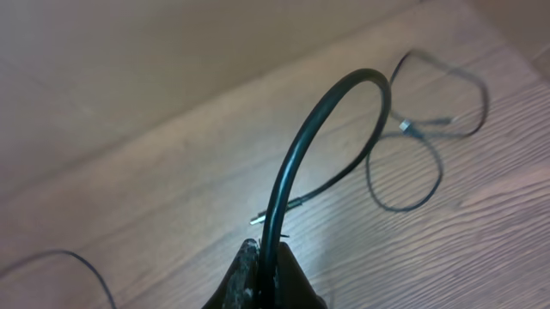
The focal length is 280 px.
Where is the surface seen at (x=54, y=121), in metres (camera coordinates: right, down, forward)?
(-0.352, -0.051, 0.445)

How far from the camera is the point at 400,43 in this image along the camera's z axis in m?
0.55

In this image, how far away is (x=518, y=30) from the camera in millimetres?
493

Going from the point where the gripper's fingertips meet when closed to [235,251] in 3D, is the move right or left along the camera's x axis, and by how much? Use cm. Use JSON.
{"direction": "left", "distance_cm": 6.2}

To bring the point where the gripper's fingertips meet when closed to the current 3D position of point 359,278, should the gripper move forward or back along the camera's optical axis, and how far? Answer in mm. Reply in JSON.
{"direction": "forward", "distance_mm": 332}

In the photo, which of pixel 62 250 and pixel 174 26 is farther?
pixel 62 250

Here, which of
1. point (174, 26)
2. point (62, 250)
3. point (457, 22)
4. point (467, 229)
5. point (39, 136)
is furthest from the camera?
point (457, 22)

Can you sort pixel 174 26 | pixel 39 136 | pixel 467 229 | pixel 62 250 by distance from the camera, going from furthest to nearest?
pixel 62 250
pixel 39 136
pixel 467 229
pixel 174 26

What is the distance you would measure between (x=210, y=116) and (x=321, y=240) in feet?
1.03

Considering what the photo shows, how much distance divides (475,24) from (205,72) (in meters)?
0.53

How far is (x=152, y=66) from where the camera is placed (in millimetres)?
436

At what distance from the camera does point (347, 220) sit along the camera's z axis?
0.46m

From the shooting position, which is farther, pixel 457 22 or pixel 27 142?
pixel 457 22

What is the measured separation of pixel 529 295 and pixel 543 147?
23.4 cm

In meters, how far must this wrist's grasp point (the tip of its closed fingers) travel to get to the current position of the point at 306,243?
0.38

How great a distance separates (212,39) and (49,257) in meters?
0.49

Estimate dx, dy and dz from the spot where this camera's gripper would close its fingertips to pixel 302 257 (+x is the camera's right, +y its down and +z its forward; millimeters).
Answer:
(48, 134, 352)

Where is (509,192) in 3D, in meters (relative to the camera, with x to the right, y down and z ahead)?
(0.375, 0.063, 0.437)

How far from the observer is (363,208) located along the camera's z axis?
459 millimetres

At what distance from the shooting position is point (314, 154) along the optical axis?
50.0cm

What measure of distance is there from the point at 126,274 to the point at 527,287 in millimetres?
619

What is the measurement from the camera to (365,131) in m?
0.50

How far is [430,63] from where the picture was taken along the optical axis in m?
0.53

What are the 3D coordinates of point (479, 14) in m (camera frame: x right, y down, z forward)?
(0.409, -0.276, 0.546)

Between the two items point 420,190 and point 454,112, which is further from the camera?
point 454,112

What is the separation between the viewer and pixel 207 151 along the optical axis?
530mm

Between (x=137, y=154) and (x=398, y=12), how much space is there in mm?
605
